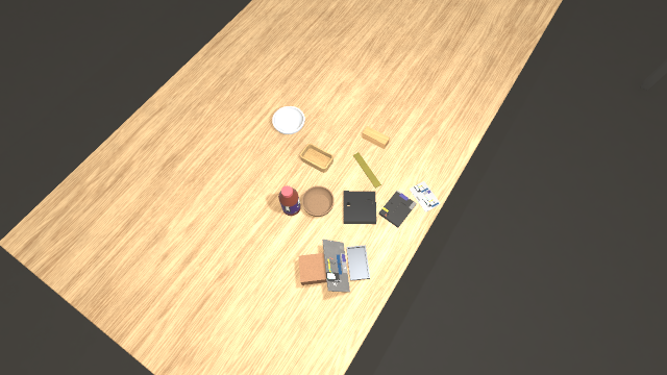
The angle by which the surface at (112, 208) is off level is 0°.
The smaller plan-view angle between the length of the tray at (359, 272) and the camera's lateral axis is 84°.
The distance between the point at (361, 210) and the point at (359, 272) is 17 centimeters.
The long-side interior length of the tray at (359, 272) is 8 centimeters.
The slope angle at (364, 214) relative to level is 0°.
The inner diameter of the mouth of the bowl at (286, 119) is 9 centimeters.
